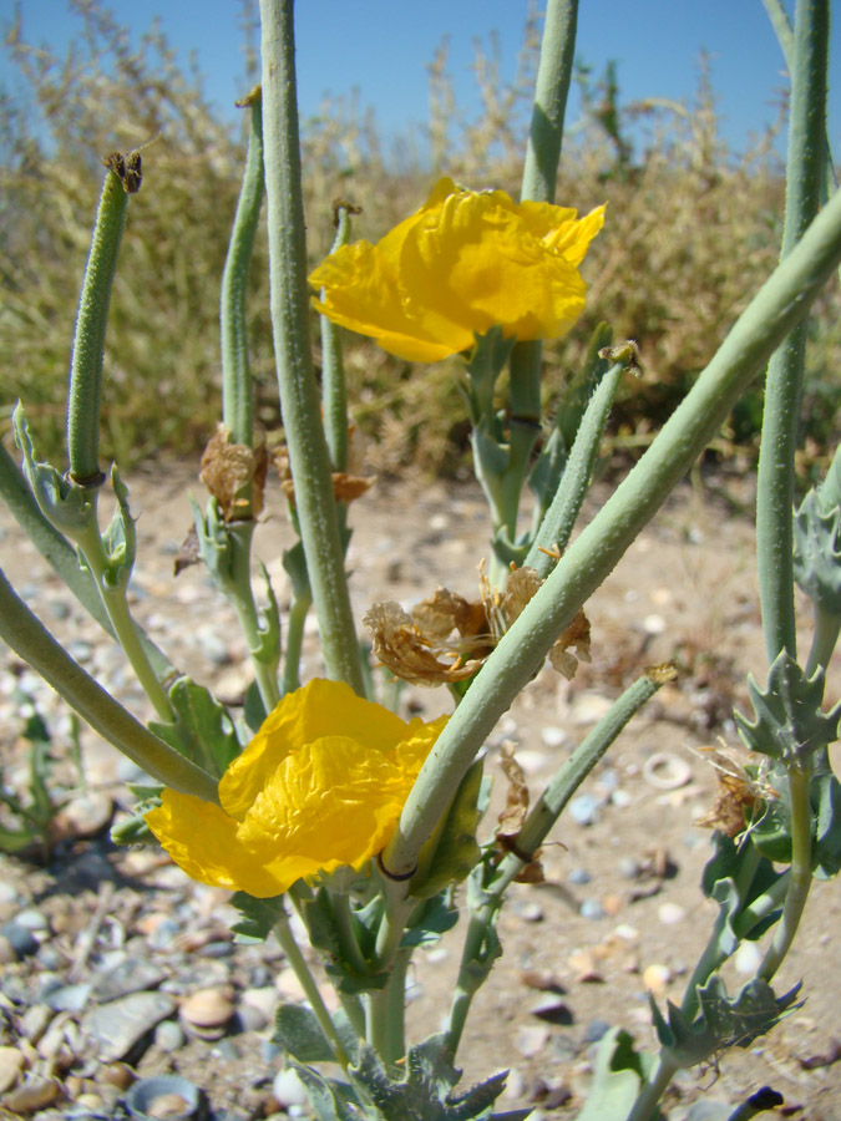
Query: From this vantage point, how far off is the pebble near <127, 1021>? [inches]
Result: 15.3 in
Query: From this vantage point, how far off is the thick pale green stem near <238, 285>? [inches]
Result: 11.2 in
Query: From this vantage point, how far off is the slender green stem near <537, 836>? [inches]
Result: 10.8 in
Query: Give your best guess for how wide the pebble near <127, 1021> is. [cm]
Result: 1.5 cm
